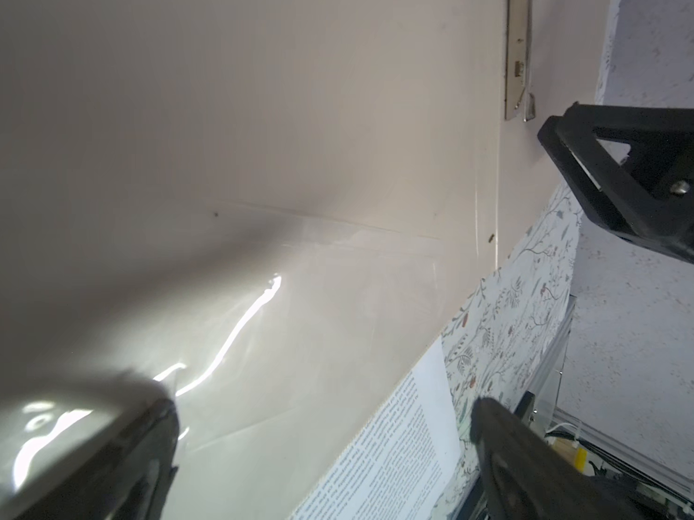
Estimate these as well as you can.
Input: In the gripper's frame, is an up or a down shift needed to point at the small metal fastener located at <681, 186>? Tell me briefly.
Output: Move the gripper up.
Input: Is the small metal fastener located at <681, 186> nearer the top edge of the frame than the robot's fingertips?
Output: Yes.
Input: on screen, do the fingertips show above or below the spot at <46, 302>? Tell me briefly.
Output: The fingertips appear below the spot at <46, 302> in the photo.
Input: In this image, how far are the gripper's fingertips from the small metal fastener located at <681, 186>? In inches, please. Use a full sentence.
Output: The separation between the fingertips and the small metal fastener located at <681, 186> measures 8.1 in.
